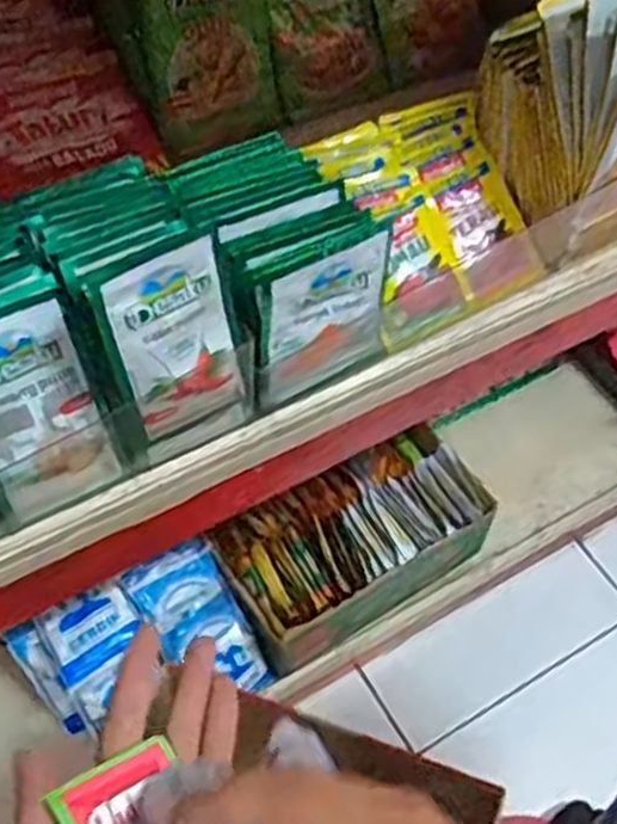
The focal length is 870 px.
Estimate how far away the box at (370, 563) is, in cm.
82.9
